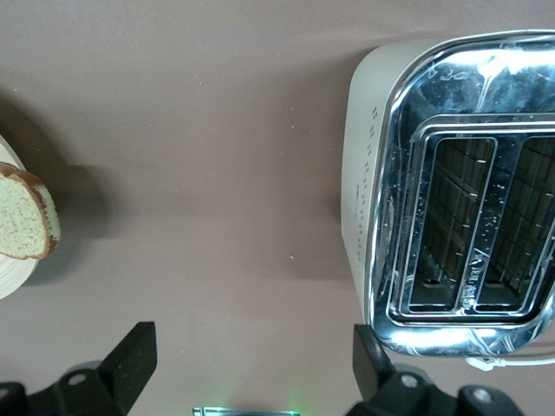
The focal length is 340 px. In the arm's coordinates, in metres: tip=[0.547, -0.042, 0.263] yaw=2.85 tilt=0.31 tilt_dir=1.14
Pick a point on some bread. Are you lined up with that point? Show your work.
Bread: at (29, 224)
Spot straight below the gripper: (277, 169)
Offset right in the picture ≈ -0.288 m
Offset up in the picture ≈ -0.050 m
Picture right, in the arm's axes = (cos(yaw), sin(yaw)) = (cos(2.85), sin(2.85)) = (-0.958, 0.287)
Picture up, in the arm's axes = (-sin(yaw), cos(yaw)) = (-0.287, -0.958)
Move = offset right × picture right + offset up × picture up = -0.288 × (-0.958, 0.287) + (-0.050) × (-0.287, -0.958) = (0.290, -0.035) m
Target = tip + move = (0.547, -0.042) + (0.290, -0.035) = (0.837, -0.077) m
Distance to move = √(0.290² + (-0.035)²) = 0.292 m
Lined up (within 0.02 m)? 0.292 ≥ 0.02, so no
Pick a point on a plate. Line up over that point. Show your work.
Plate: at (16, 270)
Spot straight below the gripper: (277, 169)
Offset right in the picture ≈ -0.348 m
Offset up in the picture ≈ -0.128 m
Picture right, in the arm's axes = (cos(yaw), sin(yaw)) = (cos(2.85), sin(2.85)) = (-0.958, 0.287)
Picture up, in the arm's axes = (-sin(yaw), cos(yaw)) = (-0.287, -0.958)
Move = offset right × picture right + offset up × picture up = -0.348 × (-0.958, 0.287) + (-0.128) × (-0.287, -0.958) = (0.370, 0.023) m
Target = tip + move = (0.547, -0.042) + (0.370, 0.023) = (0.917, -0.019) m
Distance to move = √(0.370² + 0.023²) = 0.371 m
Lined up before moving (within 0.02 m)? 0.371 ≥ 0.02, so no
